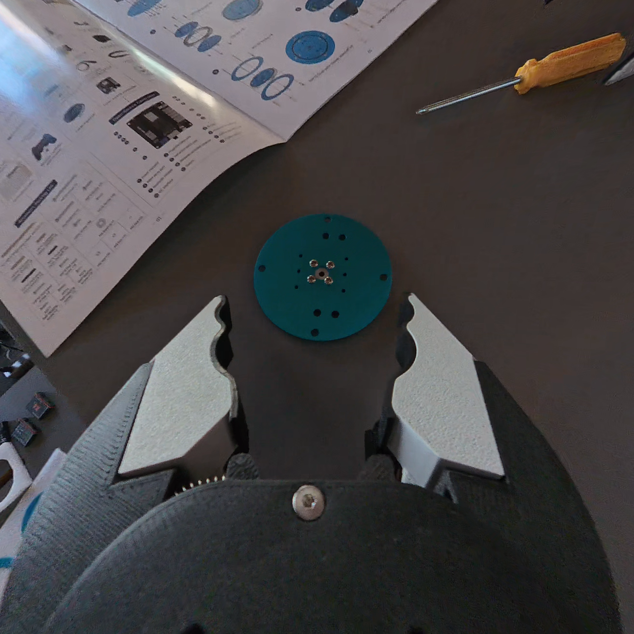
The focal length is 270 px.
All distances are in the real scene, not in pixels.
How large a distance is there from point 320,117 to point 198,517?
23.5 centimetres

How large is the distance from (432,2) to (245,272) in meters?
0.28

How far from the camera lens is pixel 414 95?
195 millimetres

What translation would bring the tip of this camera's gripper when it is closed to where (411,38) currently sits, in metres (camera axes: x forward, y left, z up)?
(0.058, -0.076, 0.206)

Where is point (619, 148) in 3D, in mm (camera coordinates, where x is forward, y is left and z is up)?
(172, -196, 109)

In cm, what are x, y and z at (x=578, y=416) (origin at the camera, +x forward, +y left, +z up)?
(13.2, -13.0, -5.0)

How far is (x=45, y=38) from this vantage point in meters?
0.21

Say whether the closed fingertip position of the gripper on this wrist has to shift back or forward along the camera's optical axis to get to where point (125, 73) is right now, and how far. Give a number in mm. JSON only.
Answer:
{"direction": "forward", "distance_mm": 44}

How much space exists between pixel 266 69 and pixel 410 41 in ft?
0.38

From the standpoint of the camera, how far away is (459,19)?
0.21 meters

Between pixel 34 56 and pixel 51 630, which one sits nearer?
pixel 51 630

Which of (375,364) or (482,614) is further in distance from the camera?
(375,364)

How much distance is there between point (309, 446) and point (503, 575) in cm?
10.3

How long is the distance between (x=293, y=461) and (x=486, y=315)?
13.1cm

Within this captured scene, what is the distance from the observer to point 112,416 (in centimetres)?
7.1

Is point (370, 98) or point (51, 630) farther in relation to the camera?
point (370, 98)

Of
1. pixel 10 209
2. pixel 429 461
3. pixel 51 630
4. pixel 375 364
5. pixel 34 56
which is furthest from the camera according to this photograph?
pixel 34 56

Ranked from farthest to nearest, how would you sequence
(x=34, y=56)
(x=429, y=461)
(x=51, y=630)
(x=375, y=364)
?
1. (x=34, y=56)
2. (x=375, y=364)
3. (x=429, y=461)
4. (x=51, y=630)

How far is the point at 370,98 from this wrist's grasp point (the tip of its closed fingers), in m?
0.16

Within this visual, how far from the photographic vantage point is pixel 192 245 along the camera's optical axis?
17.1 cm

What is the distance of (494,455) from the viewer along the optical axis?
6.1cm

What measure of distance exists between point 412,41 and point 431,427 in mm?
288

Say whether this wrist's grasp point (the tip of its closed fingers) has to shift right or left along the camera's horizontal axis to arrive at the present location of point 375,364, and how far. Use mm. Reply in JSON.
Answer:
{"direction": "right", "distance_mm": 32}

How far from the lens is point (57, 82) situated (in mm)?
194

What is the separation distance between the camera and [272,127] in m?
0.19

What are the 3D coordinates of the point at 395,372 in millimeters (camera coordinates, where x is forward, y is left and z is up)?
(143, -42, -30)

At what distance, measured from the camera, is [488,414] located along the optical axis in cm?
7.0
